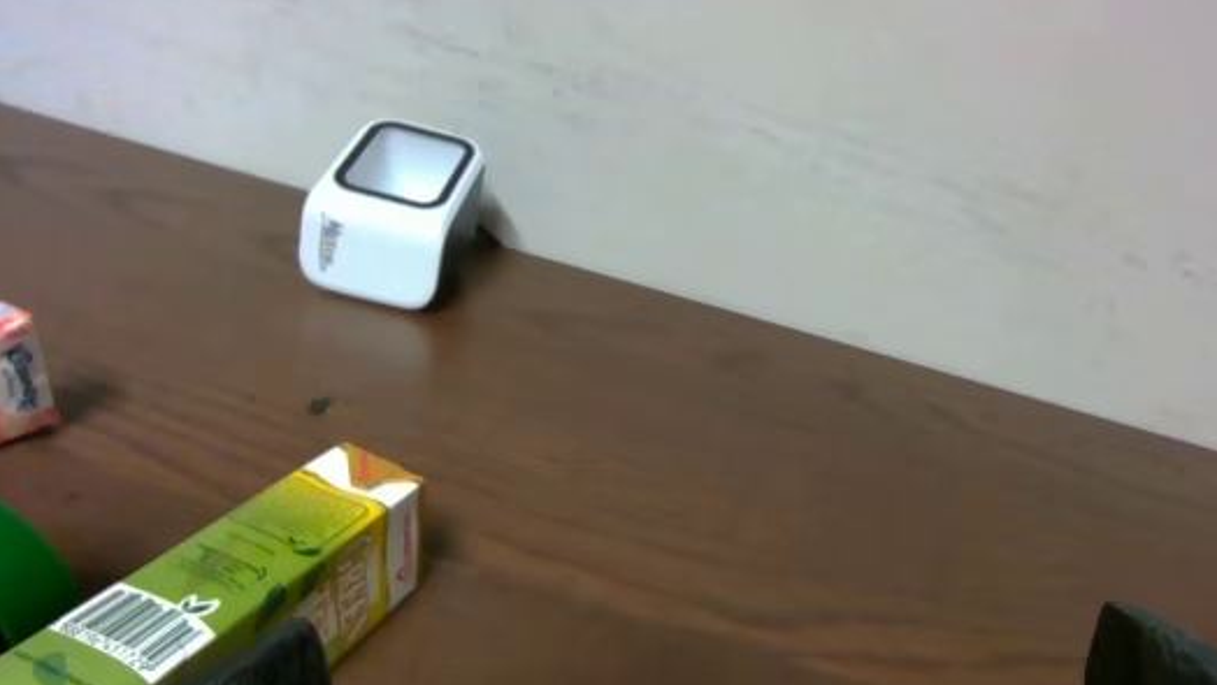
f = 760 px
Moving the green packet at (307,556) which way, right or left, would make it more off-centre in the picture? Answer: left
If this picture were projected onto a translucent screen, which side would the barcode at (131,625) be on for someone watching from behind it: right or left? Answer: right
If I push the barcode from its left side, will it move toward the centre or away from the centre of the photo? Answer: toward the centre
